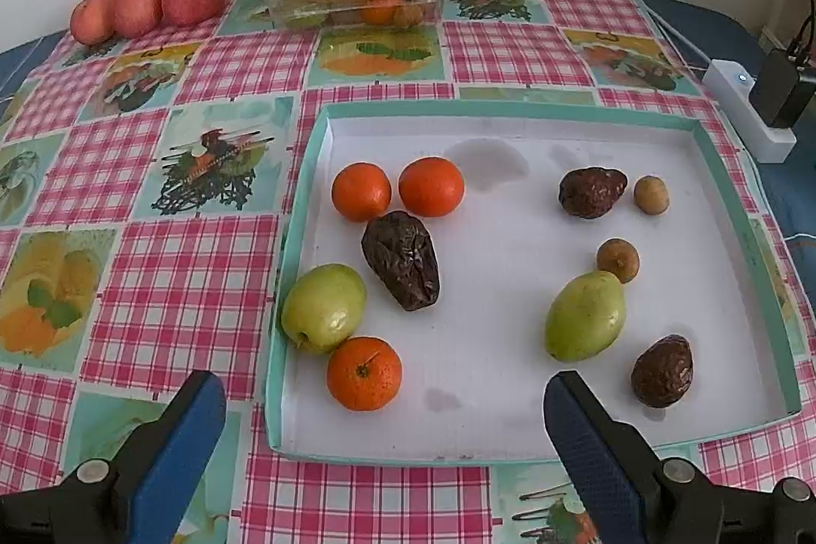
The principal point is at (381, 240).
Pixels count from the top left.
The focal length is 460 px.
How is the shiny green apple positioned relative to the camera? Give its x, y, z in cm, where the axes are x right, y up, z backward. (-2.7, -2.6, -21.8)
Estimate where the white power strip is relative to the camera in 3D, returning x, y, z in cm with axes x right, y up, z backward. (32.9, 12.8, -31.0)
